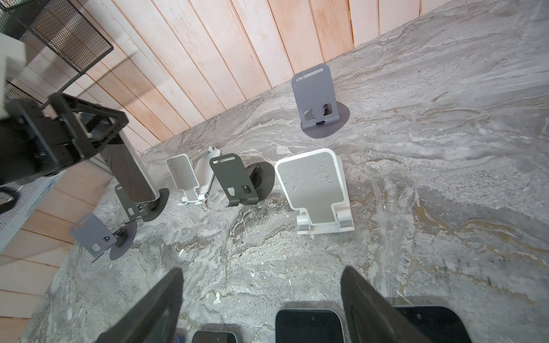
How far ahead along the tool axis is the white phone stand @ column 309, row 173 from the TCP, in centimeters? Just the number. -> 12.0
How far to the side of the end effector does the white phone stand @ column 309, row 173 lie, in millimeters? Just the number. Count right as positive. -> 54
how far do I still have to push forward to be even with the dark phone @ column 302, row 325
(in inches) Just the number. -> 1.8
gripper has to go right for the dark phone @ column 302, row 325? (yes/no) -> yes
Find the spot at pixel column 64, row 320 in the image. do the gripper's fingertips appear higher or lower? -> higher
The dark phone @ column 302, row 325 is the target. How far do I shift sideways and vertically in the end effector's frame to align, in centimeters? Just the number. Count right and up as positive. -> (4.4, -13.6)
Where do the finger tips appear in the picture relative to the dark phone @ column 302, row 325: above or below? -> above
